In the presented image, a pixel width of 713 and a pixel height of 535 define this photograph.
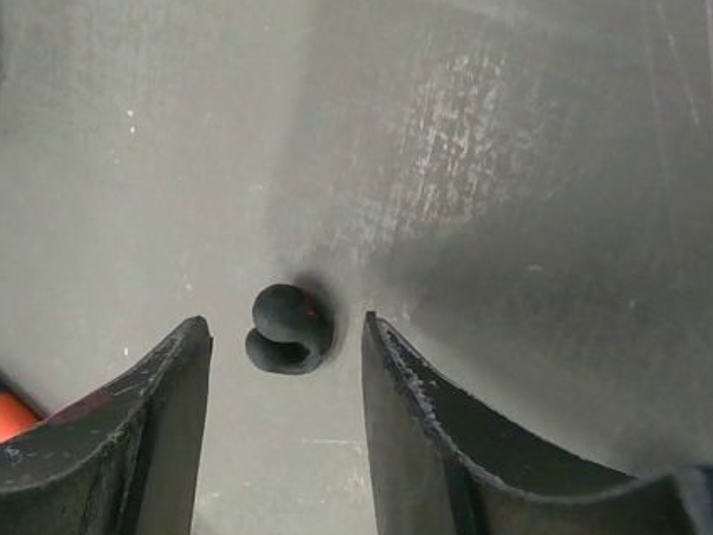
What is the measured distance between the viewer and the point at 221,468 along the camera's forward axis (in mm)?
220

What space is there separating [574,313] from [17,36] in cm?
21.6

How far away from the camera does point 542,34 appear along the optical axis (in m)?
0.12

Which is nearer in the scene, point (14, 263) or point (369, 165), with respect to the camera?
point (369, 165)

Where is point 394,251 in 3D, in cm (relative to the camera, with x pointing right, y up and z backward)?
(0.9, 0.4, -15.5)

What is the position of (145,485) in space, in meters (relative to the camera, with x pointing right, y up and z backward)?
(-0.026, -0.027, -0.081)

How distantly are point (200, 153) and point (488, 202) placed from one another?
0.09 meters

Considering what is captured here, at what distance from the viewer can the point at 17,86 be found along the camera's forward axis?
9.44 inches

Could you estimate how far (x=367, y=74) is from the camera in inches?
5.79

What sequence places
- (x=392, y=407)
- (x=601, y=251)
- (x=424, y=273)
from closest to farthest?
1. (x=392, y=407)
2. (x=601, y=251)
3. (x=424, y=273)

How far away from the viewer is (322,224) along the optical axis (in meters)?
0.17

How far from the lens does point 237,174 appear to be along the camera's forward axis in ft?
0.59

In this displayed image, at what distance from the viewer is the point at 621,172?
0.398 ft

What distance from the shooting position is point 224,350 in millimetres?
203

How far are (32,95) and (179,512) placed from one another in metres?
0.19

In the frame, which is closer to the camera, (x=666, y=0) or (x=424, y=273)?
(x=666, y=0)

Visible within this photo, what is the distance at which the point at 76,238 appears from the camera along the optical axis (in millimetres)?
240

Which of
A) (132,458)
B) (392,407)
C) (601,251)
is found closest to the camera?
(132,458)

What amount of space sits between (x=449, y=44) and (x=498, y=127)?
0.02 metres

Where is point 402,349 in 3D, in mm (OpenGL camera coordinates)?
(8, -15, -122)

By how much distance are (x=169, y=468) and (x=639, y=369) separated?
8.8 cm

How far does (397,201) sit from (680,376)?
0.216 ft
